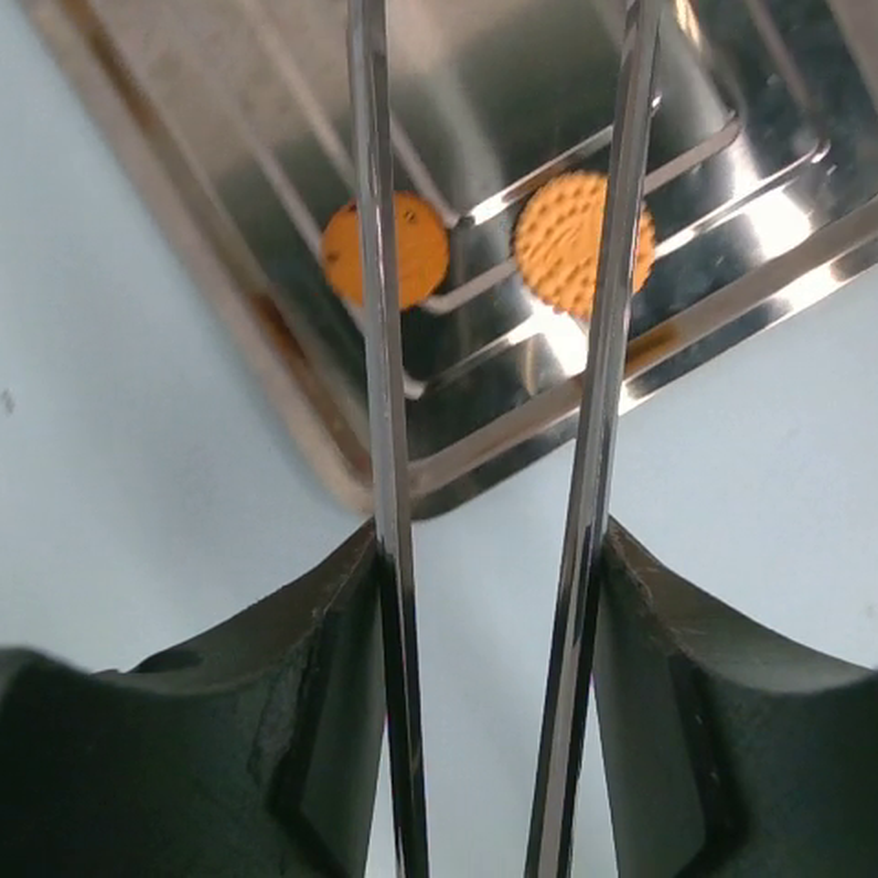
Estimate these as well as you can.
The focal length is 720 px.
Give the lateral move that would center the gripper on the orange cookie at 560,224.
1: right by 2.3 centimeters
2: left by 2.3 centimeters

1

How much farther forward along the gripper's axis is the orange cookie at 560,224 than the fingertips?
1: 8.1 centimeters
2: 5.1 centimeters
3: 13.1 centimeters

3

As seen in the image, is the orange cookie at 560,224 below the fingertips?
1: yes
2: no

2

